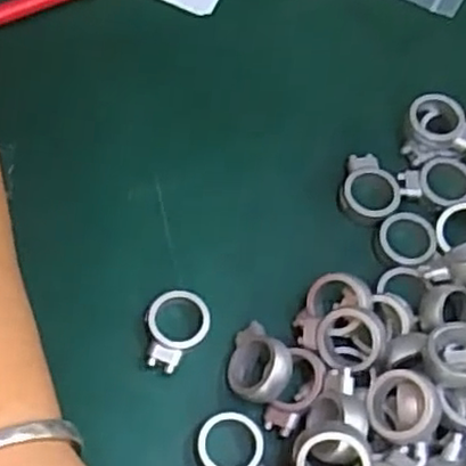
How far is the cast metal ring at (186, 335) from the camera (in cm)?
31.5
